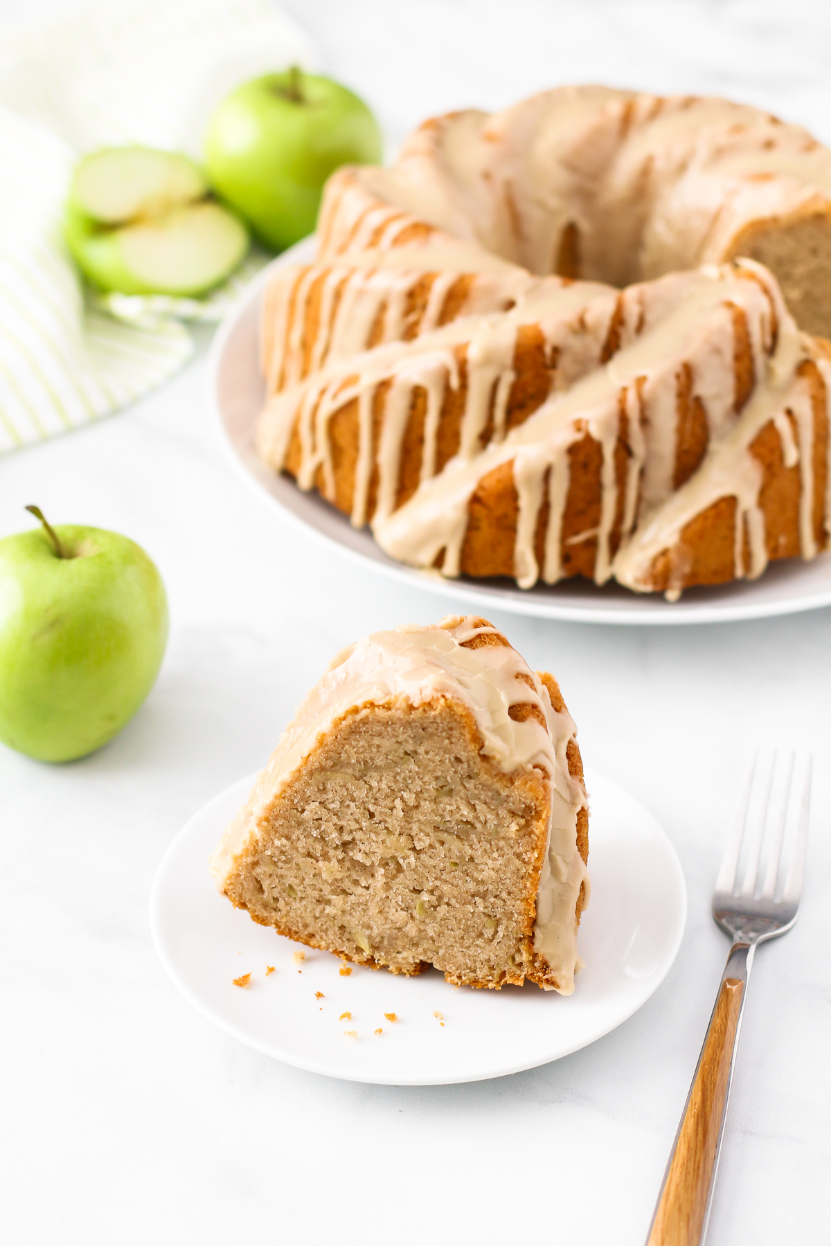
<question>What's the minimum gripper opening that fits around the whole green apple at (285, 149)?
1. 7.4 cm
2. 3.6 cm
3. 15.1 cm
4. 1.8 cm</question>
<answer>1</answer>
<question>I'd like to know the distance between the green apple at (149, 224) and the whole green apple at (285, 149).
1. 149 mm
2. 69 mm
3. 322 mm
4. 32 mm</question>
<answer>2</answer>
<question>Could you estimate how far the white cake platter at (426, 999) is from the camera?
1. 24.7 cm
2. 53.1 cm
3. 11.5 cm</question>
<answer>2</answer>
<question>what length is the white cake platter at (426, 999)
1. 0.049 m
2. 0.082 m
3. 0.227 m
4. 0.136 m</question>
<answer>4</answer>
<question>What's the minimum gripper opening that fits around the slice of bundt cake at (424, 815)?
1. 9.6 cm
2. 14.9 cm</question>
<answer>1</answer>
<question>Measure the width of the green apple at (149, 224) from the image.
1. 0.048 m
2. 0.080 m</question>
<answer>2</answer>
